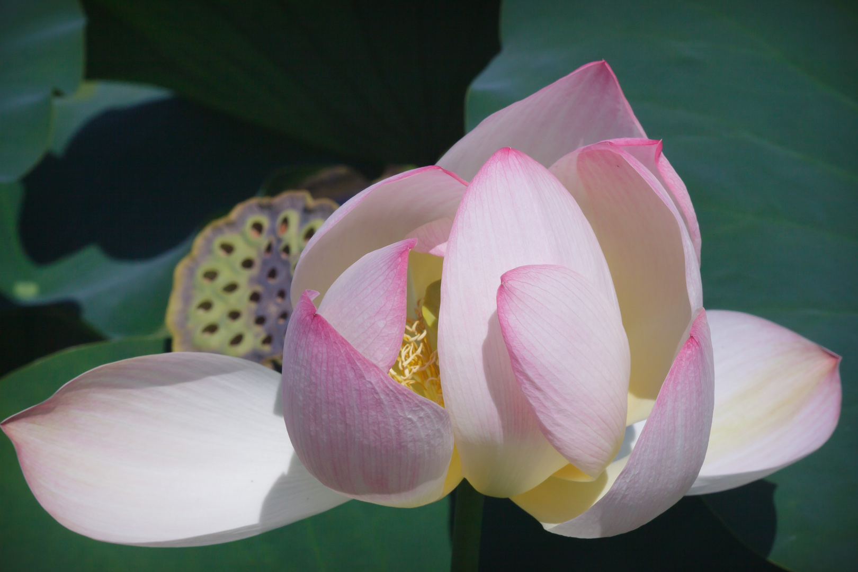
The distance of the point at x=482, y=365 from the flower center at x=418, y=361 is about 5.8 cm.
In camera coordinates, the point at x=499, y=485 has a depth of 20.7 cm.
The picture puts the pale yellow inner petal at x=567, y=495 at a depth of 21.9 cm.
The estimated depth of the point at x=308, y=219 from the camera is 34.3 cm.
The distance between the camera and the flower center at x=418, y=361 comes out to 24.7 cm.
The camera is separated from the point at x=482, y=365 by 19.2 cm.
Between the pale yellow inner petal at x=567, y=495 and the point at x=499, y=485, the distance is 2.4 cm.
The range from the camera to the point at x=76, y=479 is 22.2 cm.
